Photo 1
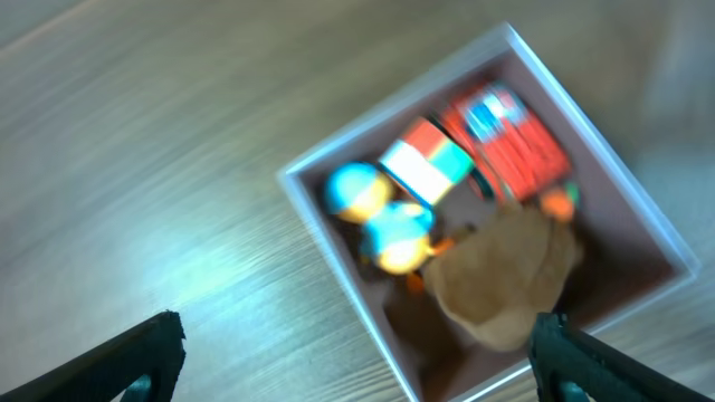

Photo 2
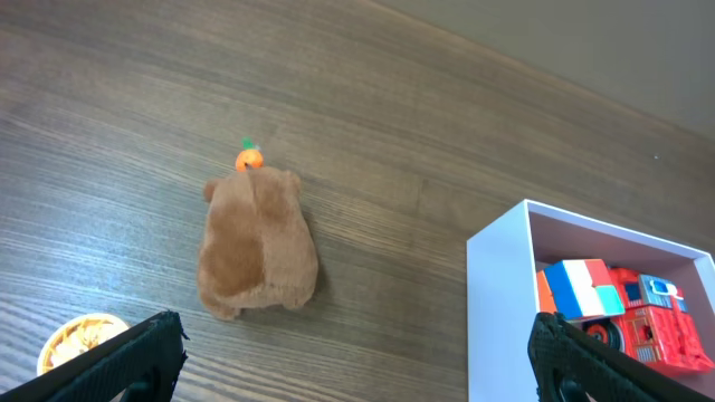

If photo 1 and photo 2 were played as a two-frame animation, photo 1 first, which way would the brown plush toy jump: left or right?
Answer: left
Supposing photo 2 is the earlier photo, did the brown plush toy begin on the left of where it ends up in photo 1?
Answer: yes
